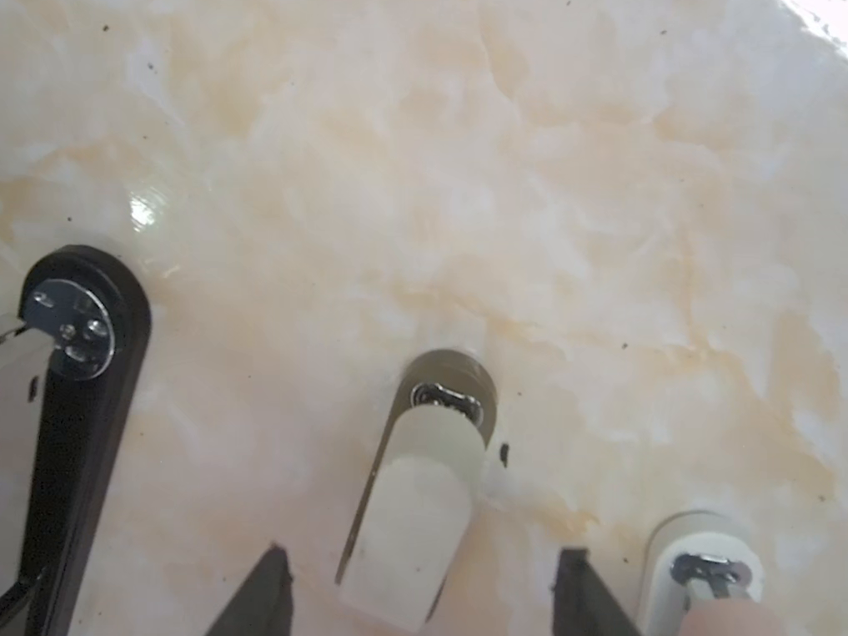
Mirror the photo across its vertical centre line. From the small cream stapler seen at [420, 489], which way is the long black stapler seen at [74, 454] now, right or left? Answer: Right
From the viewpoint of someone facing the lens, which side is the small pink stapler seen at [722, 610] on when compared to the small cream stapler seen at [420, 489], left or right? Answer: Left
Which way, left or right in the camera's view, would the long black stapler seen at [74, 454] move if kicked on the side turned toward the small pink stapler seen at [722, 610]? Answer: Left
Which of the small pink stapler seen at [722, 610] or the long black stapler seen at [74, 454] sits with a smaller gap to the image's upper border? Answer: The long black stapler
